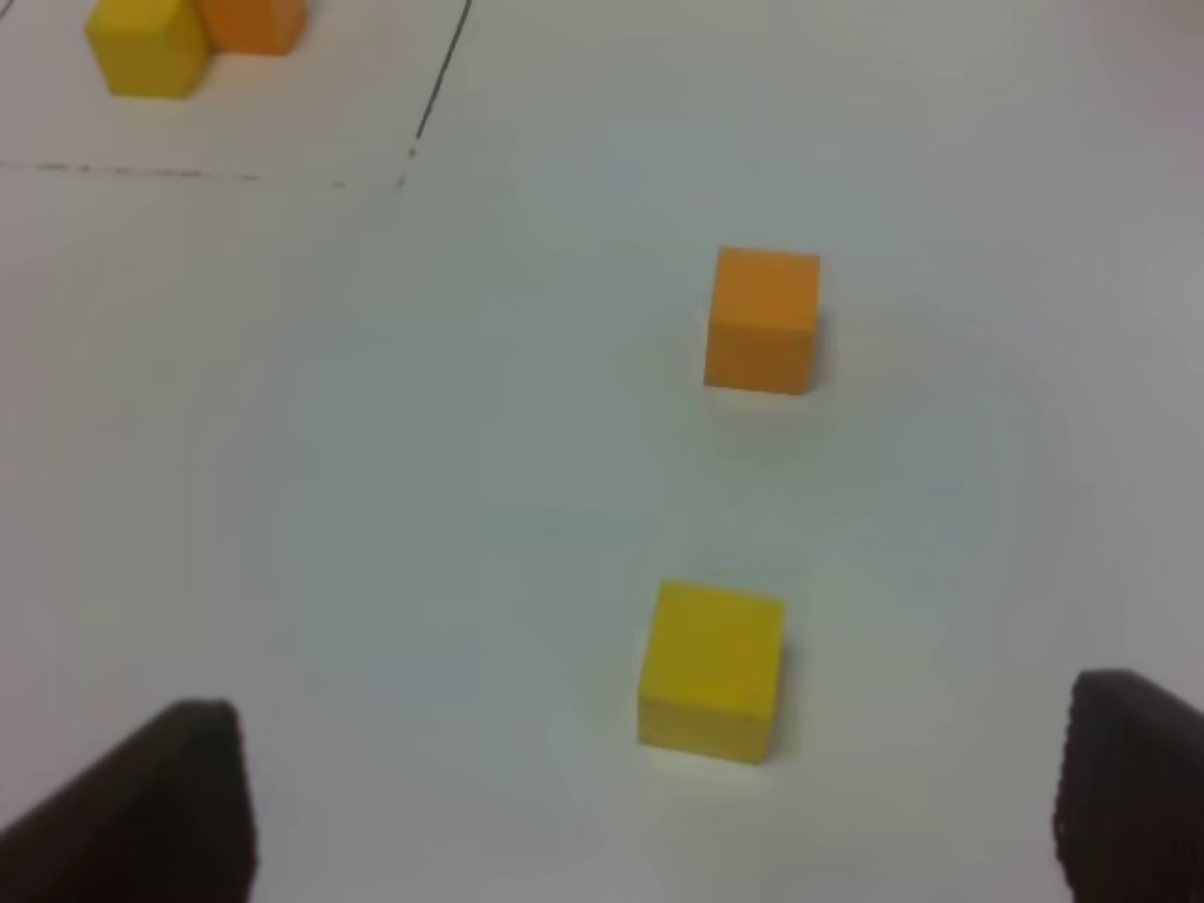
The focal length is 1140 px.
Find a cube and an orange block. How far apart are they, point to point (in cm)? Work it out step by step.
Cube: pixel (712, 659), depth ≈ 34.9 cm
Orange block: pixel (766, 290), depth ≈ 44.7 cm
Difference in the image plane ≈ 13.0 cm
Depth difference = 44.7 - 34.9 = 9.8 cm
Straight-line distance = √(difference in the image plane² + depth difference²) = √(13.0² + 9.8²) = 16.3 cm
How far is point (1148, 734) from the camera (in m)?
0.10
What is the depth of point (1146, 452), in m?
0.45
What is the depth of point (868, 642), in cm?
39.9
